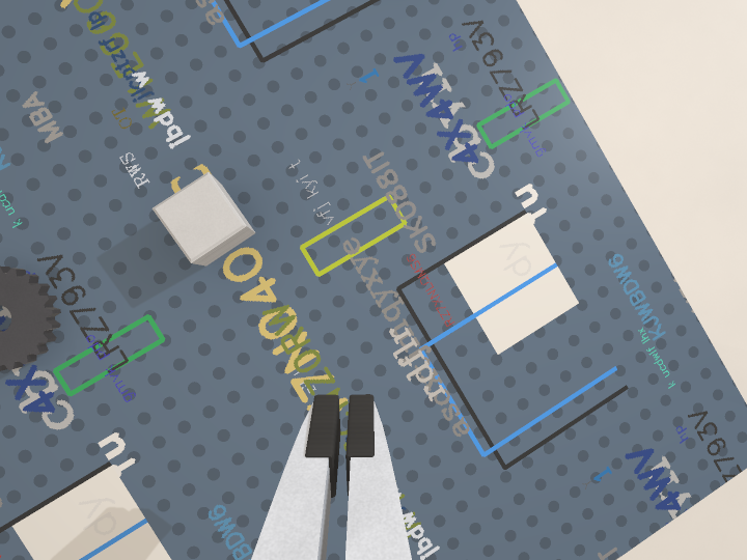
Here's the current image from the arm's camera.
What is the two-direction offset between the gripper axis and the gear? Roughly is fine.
15 centimeters to the left, 0 centimeters up
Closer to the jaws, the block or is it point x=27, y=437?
The block
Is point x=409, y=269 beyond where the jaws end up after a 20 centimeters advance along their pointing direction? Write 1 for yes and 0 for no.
0
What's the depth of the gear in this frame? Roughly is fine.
22 centimeters
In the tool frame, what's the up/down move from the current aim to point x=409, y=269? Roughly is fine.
1 centimeter up
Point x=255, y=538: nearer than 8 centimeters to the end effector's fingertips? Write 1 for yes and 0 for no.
0
